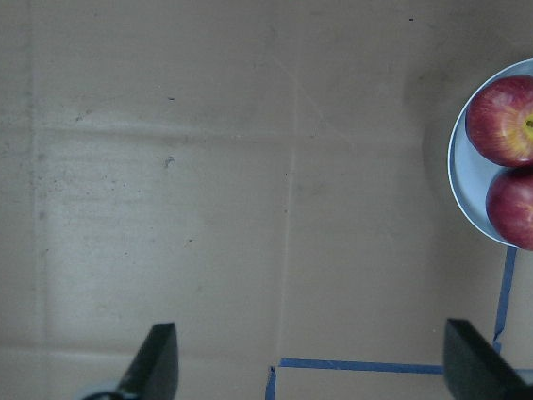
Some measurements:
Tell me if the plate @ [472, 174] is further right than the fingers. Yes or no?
yes
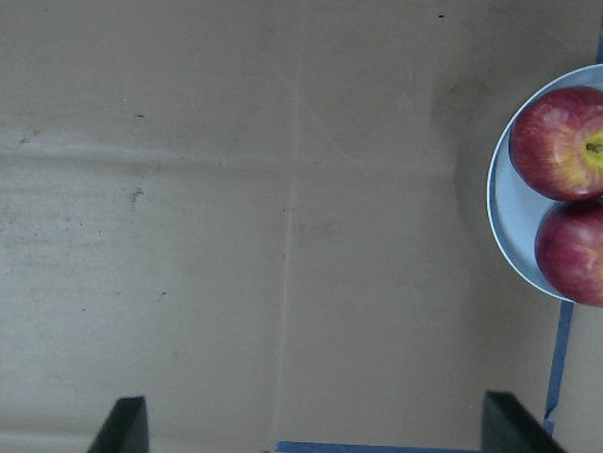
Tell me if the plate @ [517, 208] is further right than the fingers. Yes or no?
yes
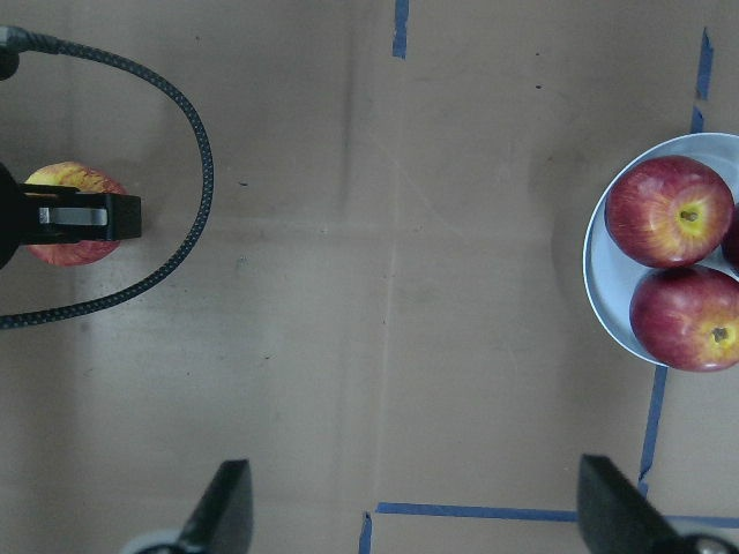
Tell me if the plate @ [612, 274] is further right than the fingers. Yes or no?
yes
